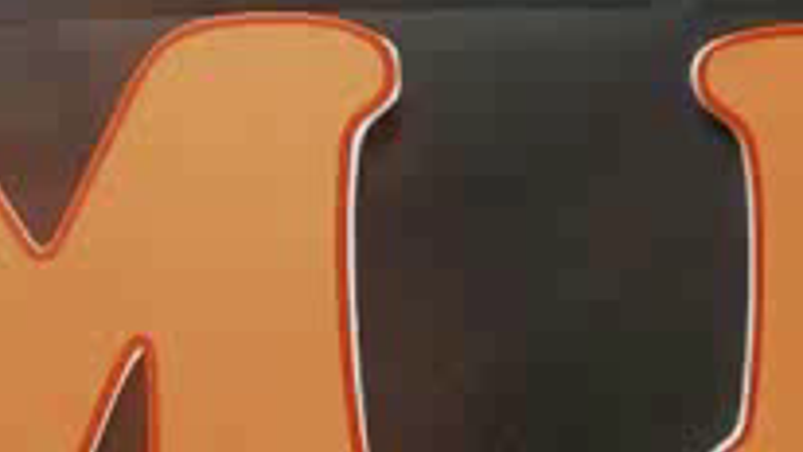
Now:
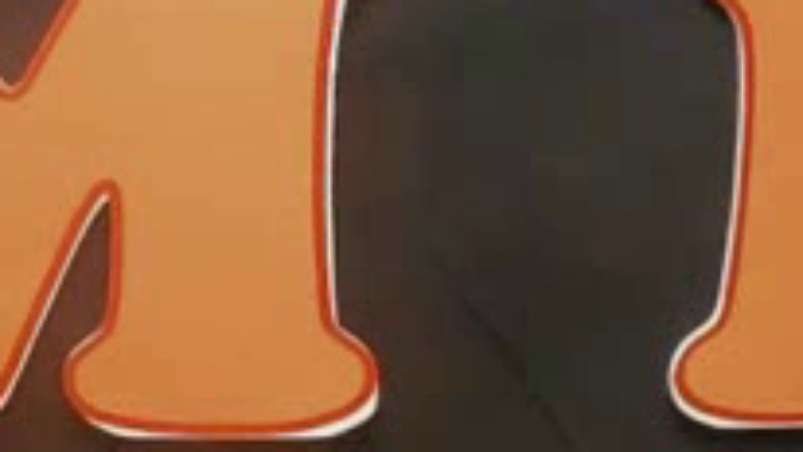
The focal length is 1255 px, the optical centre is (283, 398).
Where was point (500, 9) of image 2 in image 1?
[510, 142]
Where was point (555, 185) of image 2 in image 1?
[574, 310]
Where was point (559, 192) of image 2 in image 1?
[578, 318]
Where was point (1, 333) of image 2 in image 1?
out of view
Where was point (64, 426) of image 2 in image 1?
out of view
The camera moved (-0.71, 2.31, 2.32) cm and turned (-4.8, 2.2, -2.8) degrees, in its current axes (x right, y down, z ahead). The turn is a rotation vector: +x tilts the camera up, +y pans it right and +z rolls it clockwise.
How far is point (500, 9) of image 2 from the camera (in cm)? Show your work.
In image 1: (510, 142)
Lens distortion: too large to triangulate
Depth by eye: about 57.6 cm
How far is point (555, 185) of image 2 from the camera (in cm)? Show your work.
In image 1: (574, 310)
Lens distortion: too large to triangulate
Depth by eye: about 59.3 cm
